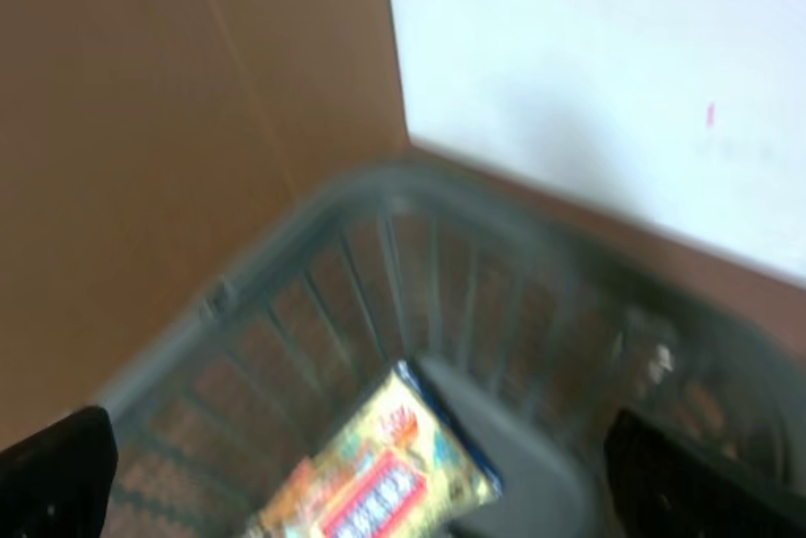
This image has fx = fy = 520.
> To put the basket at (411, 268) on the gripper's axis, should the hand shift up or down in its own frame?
down
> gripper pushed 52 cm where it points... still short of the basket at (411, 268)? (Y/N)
N
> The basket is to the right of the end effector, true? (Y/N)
Y
